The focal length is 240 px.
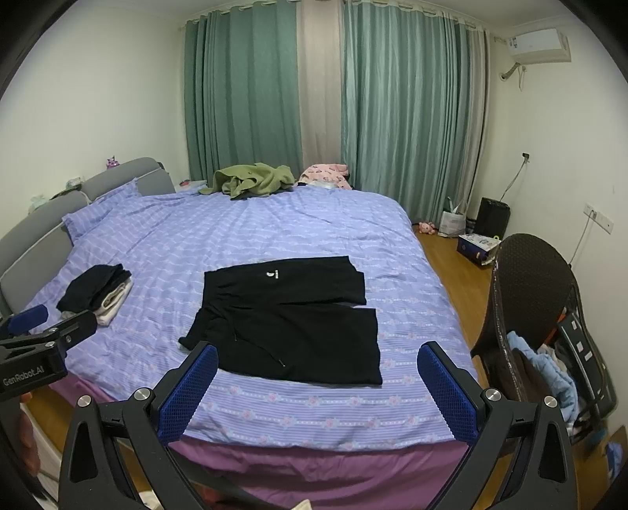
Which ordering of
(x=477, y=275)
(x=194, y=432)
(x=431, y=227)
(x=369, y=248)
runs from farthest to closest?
(x=431, y=227)
(x=477, y=275)
(x=369, y=248)
(x=194, y=432)

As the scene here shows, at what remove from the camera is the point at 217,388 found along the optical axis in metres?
0.457

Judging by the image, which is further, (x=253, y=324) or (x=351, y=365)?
(x=253, y=324)

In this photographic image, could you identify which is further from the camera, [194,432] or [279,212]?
[279,212]

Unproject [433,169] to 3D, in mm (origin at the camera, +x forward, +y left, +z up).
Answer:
(2122, -1170, 1022)

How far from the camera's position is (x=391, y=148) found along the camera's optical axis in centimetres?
204.2

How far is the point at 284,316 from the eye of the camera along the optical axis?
63.2cm

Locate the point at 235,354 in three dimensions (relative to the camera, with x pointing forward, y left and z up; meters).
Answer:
(0.525, 0.196, -0.200)

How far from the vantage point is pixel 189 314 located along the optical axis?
0.633 metres

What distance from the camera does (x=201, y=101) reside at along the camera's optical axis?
1.910 m

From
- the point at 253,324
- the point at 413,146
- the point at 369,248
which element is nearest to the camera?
the point at 253,324

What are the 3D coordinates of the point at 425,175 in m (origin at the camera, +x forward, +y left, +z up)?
(2.185, -1.099, 0.975)

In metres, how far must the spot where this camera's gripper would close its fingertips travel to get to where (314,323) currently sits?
0.503

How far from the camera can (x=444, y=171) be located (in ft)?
6.932

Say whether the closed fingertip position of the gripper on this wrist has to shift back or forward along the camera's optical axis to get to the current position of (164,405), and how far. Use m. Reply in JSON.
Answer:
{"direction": "back", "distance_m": 0.067}

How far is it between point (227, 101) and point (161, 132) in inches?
30.70

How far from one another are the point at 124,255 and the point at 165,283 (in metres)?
0.429

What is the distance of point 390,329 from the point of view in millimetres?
624

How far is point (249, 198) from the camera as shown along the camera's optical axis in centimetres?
150.1

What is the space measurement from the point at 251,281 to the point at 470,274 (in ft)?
5.875

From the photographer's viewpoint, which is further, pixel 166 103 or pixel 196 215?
pixel 166 103

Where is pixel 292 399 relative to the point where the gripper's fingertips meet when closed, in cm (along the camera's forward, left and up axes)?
(32.7, 5.5, -23.5)

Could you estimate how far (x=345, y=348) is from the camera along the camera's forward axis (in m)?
0.560

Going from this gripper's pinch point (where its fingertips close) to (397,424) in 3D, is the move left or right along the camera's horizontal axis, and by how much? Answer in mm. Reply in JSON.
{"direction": "right", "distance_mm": 161}

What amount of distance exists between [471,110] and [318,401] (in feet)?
9.057

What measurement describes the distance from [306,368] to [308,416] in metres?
0.115

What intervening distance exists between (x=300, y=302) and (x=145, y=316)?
20.08 inches
